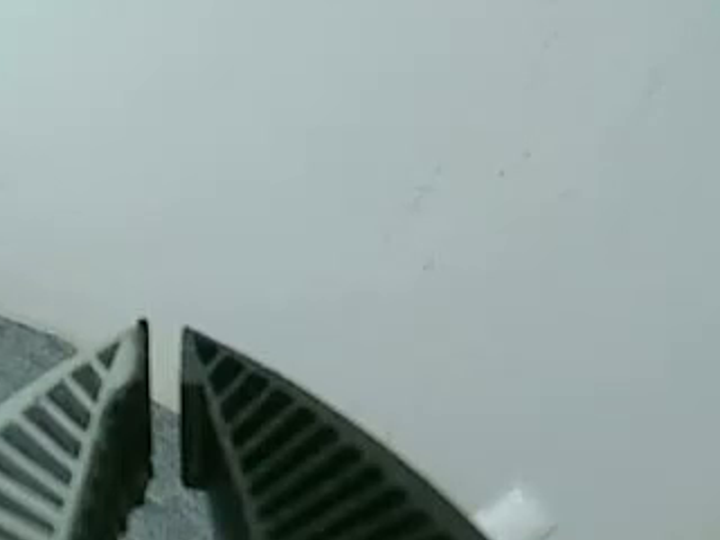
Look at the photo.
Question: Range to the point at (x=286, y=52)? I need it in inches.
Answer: 17.2

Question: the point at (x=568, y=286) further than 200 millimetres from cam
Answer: yep

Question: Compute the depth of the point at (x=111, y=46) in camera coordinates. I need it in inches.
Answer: 17.7

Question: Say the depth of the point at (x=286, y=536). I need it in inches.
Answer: 3.8

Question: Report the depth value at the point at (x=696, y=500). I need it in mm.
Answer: 494

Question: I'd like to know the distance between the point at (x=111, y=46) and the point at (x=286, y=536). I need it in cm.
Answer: 38.9

